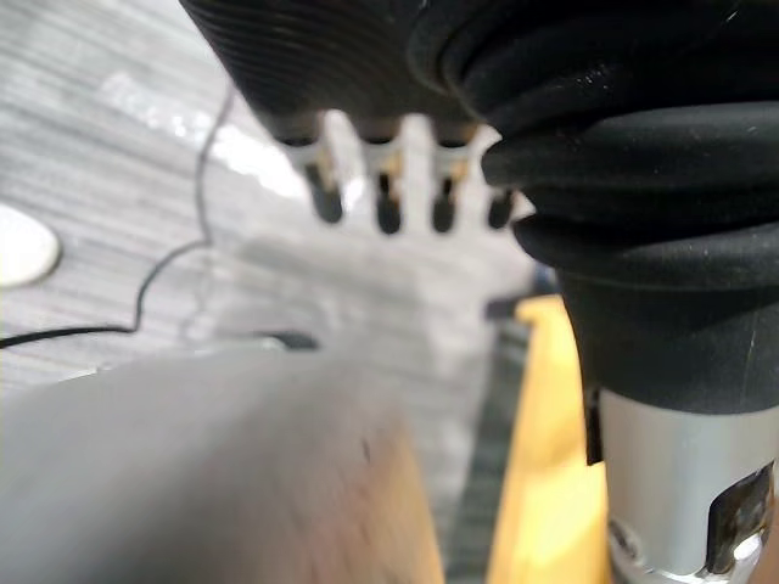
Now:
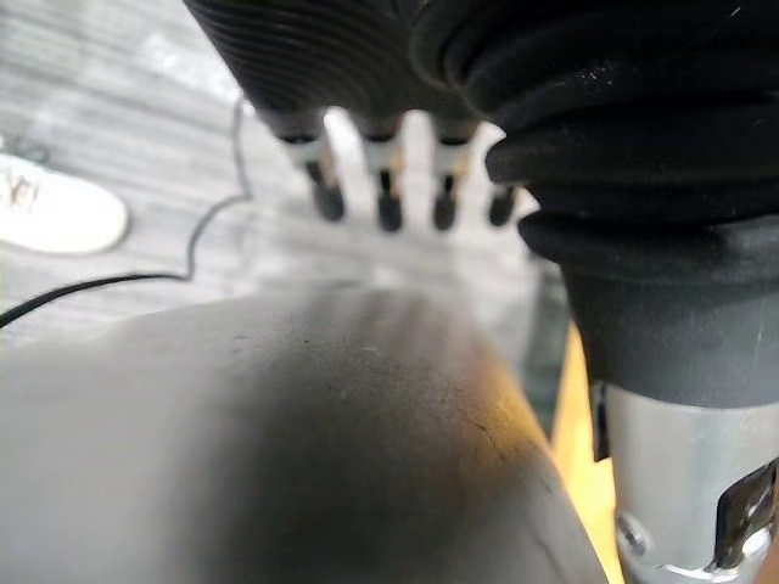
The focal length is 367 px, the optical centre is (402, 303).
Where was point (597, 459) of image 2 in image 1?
on the gripper
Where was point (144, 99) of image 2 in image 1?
[98, 133]
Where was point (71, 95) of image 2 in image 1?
[21, 123]
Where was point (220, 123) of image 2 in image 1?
[181, 164]
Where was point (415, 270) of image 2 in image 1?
[371, 323]
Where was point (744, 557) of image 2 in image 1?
on the gripper
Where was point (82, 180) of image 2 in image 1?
[16, 210]
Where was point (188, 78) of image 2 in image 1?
[149, 118]
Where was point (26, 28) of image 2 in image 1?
out of view
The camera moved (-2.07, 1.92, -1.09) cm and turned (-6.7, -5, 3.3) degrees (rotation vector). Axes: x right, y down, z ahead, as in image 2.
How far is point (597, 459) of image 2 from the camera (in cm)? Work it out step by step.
Same point in image 1: it moves with the camera, so can't triangulate
Depth by eye ≈ 7.4 cm
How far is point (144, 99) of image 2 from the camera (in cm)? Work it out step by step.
Same point in image 1: (98, 133)
Lens distortion: small
With the camera's turn undone = (98, 133) rotated by (6.7, 5, -3.3) degrees = (123, 109)
Shift in x = 123 - 144 = -21 px
Pixels from centre = 123 - 402 = -279 px
Depth = (focal length * move right - pixels from centre * move ahead) / shift = (367 * (-2.07) - (-279) * (-1.09)) / (-21) = (-759.69 - 304.11) / (-21) = -1063.8 / (-21) = 50.7 cm
